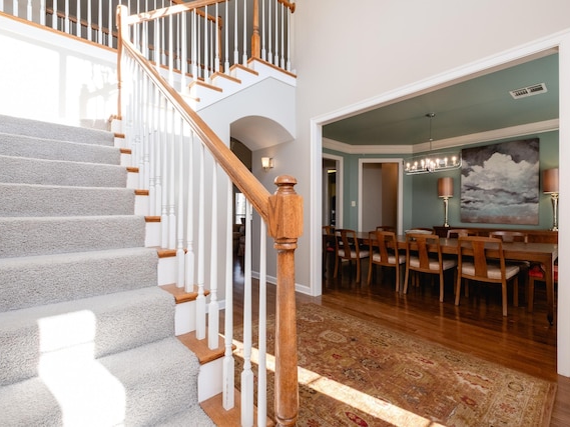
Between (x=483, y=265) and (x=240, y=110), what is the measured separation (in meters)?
3.35

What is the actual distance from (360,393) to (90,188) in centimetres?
210

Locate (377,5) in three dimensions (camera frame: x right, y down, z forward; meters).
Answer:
(1.00, -2.26, 3.05)

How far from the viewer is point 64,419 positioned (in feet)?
3.11

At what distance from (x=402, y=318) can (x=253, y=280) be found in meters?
2.45

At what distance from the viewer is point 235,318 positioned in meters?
3.02

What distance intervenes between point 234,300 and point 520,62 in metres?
3.67

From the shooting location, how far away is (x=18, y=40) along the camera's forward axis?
291cm

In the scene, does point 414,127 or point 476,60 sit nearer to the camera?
point 476,60

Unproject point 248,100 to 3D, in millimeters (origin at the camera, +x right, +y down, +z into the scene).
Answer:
(-449, -1426, 3594)

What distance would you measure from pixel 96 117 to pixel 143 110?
179 cm

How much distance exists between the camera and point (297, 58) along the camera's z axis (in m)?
4.07

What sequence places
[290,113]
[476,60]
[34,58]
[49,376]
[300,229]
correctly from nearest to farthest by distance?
[300,229] < [49,376] < [476,60] < [34,58] < [290,113]

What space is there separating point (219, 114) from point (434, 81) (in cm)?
227

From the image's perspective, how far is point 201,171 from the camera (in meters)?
1.34

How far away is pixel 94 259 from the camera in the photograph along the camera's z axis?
139cm

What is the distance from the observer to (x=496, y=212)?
5.30 meters

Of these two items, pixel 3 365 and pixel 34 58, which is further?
pixel 34 58

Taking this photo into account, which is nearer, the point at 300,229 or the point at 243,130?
the point at 300,229

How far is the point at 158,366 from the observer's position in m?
1.13

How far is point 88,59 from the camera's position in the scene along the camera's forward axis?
10.8ft

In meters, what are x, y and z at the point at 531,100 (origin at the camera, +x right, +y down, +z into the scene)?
(3.61, -1.65, 4.04)

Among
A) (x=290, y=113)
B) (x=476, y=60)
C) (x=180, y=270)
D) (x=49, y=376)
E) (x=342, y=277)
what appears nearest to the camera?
(x=49, y=376)
